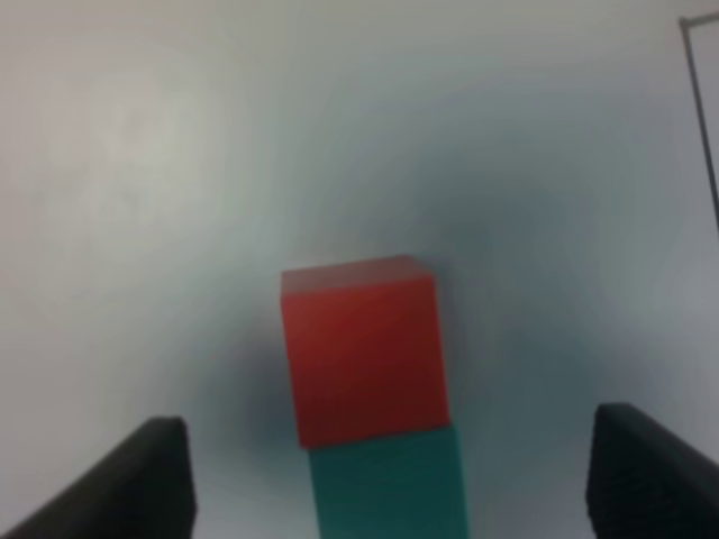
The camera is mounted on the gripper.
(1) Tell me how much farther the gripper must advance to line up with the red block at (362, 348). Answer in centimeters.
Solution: 6.1 centimeters
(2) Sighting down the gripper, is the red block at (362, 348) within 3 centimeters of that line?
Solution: yes
